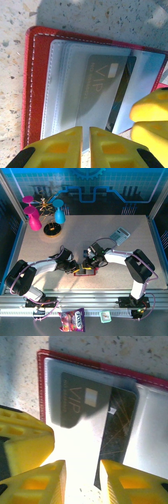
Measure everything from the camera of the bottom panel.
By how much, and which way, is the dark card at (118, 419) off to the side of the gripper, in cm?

2.0 centimeters to the right to line up with the dark card at (118, 419).

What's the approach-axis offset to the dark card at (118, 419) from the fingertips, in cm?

Approximately 1.1 centimeters.

